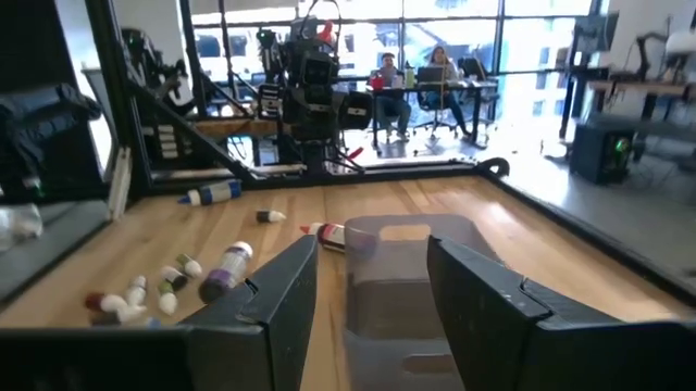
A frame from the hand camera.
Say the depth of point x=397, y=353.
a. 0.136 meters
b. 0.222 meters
b
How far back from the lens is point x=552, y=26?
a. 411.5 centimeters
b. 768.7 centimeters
a
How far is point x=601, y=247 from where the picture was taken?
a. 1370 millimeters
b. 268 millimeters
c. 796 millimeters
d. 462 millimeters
d
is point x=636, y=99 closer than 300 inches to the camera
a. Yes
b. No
a
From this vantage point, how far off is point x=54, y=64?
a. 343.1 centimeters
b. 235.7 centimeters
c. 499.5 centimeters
b
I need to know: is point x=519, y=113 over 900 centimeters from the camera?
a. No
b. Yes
a
